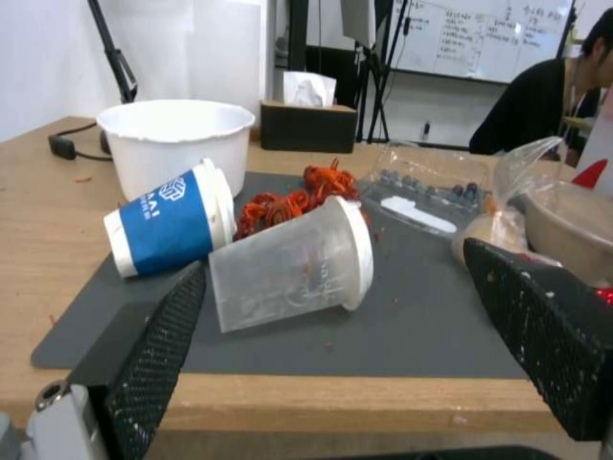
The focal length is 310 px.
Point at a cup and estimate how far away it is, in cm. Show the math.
Pixel: (307, 264)
Edges: (211, 275), (371, 248)
Size in pixels = √((371 − 211)² + (275 − 248)²) = 162 px
True size ≈ 14.6 cm
Depth = focal length × true size / size in pixels = 310 × 14.6 / 162 = 27.9 cm
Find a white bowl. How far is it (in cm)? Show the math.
Pixel: (173, 147)
Edges: (111, 151), (248, 145)
Size in pixels = √((248 − 111)² + (151 − 145)²) = 137 px
True size ≈ 18.8 cm
Depth = focal length × true size / size in pixels = 310 × 18.8 / 137 = 42.5 cm
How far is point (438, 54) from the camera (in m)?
2.41
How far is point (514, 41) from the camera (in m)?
2.42
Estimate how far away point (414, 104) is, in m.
2.70
